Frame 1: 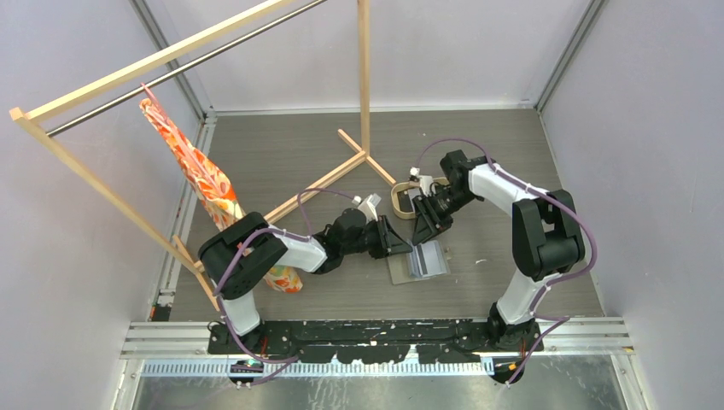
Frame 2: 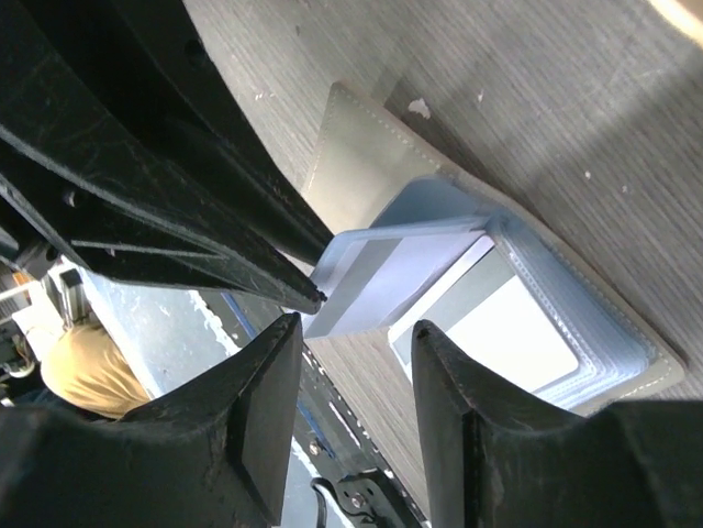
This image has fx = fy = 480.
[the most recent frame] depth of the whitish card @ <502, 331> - 17.1cm.
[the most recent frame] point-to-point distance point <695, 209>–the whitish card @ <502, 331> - 7.1cm.
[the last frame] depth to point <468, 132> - 17.2cm.
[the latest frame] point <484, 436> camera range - 6.2cm.
